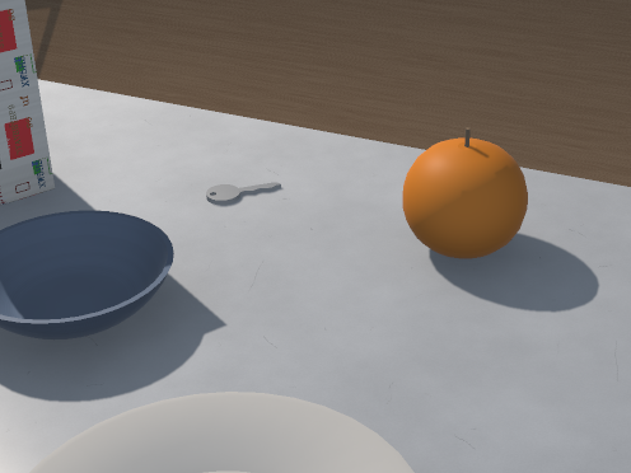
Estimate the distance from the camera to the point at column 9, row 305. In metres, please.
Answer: approx. 0.579 m
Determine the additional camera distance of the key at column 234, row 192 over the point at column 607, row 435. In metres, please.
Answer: approx. 0.191 m
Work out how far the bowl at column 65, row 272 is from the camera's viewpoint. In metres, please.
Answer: approx. 0.606 m
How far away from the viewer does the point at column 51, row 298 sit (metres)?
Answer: approx. 0.586 m
